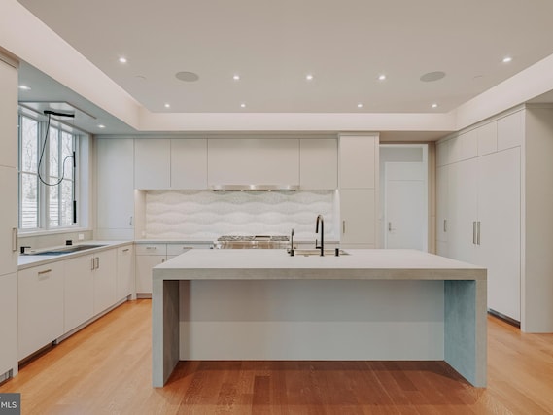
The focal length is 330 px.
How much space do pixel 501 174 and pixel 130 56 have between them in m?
4.21

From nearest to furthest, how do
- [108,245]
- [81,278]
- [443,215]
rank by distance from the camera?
[81,278], [108,245], [443,215]

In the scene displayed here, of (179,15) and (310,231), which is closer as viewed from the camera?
(179,15)

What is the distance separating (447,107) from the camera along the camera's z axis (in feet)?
13.4

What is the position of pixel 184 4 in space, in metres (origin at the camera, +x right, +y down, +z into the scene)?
(-0.59, -1.29, 2.06)

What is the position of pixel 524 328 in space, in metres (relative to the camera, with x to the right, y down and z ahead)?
(2.68, 1.30, 3.66)

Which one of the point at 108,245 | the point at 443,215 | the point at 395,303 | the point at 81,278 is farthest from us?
the point at 443,215

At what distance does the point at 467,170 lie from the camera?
4.66 m

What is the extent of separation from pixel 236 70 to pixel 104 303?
3.17 metres

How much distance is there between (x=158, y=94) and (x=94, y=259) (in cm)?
204

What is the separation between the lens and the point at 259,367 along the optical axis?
2.64 meters

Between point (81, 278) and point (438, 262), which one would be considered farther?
point (81, 278)

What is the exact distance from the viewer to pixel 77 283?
11.2ft

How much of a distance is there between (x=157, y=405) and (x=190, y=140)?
12.3ft

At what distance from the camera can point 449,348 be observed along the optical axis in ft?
8.95

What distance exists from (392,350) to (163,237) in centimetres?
373

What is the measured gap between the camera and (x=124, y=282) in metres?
4.56

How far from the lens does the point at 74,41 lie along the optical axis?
8.06 ft

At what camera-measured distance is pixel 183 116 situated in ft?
15.6

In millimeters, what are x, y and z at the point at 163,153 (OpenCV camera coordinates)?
(-1742, -839, 4996)

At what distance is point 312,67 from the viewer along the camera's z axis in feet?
9.75

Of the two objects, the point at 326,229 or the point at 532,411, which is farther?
the point at 326,229

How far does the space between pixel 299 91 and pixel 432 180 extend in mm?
3168
